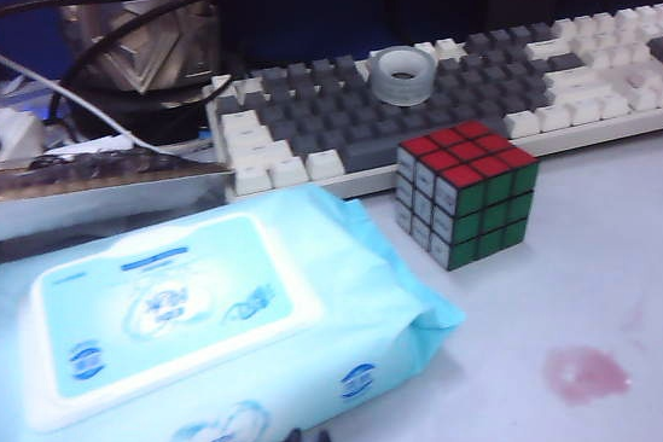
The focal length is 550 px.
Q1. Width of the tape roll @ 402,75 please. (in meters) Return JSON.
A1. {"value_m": 0.046}

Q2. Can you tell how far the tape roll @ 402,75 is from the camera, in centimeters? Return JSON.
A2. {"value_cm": 41.4}

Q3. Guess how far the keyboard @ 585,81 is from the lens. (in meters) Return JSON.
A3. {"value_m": 0.417}

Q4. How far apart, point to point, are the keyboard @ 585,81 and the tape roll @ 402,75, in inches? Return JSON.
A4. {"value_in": 5.4}

